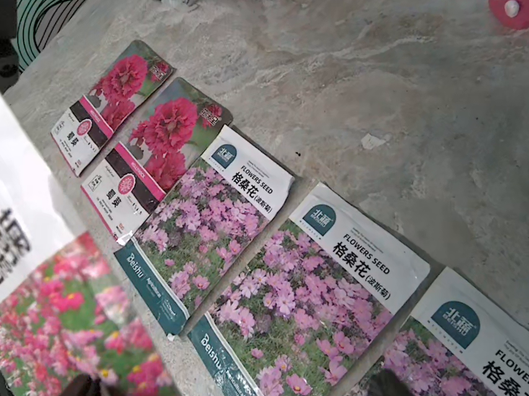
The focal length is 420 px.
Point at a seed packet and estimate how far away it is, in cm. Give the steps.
Location: (82, 133)
Edges: (62, 153), (154, 52)
Size in pixels = sqrt((154 - 62)**2 + (153 - 52)**2) = 137 px
Physical size ~ 17.3 cm
Distance = focal length * physical size / size in pixels = 420 * 17.3 / 137 = 53.0 cm
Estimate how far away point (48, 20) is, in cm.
72.3
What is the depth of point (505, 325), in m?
0.272
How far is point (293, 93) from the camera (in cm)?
43.0
